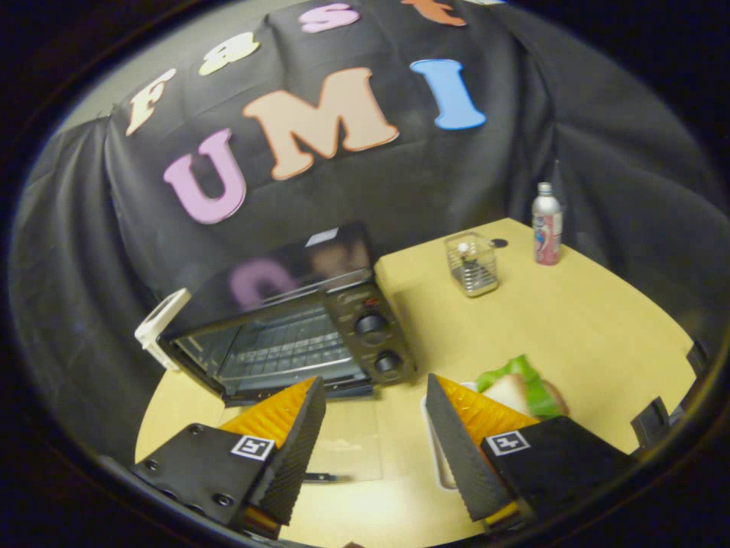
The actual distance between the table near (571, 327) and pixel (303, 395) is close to thirty-nine centimetres.
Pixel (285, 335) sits forty-two centimetres from the camera.
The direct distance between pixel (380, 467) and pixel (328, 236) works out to thirty-eight centimetres.
